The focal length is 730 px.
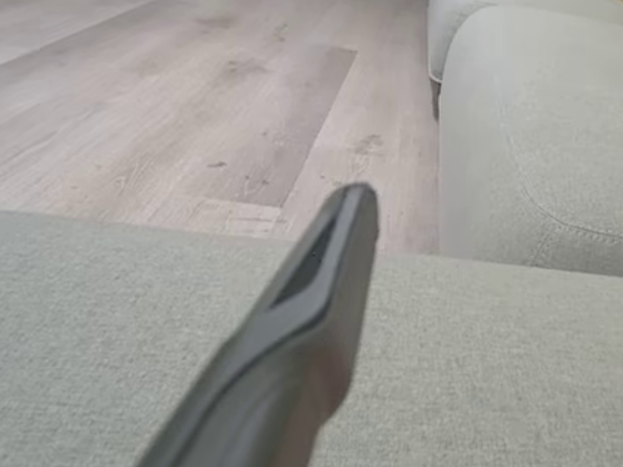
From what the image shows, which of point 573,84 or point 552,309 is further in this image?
point 573,84

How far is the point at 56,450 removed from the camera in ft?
0.919

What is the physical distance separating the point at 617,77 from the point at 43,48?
1506 mm

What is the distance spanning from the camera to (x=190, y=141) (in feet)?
5.008

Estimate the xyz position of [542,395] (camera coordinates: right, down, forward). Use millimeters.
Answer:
(97, 71, 306)

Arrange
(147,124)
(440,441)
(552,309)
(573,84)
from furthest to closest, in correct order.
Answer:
(147,124)
(573,84)
(552,309)
(440,441)

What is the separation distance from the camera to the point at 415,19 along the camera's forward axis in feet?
9.630

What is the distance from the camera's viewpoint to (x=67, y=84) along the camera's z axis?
1745mm

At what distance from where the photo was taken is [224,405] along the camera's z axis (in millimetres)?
75

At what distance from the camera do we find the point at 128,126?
1563mm

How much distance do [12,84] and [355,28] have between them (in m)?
1.295

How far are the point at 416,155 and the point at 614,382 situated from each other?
128.1 cm

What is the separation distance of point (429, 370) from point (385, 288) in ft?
0.261

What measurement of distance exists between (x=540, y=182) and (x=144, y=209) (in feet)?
2.512

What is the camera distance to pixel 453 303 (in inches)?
14.96

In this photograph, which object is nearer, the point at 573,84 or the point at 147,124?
the point at 573,84

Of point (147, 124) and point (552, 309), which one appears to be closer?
point (552, 309)

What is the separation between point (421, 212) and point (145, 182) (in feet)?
1.551

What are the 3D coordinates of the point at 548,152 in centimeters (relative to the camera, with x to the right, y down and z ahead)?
(23.0, -7.8, 68.8)

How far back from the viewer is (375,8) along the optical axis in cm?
302.1

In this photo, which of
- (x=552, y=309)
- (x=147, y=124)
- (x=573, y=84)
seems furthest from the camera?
(x=147, y=124)

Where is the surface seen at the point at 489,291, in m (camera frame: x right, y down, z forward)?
(0.097, 0.033, 0.399)

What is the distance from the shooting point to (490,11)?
1456mm
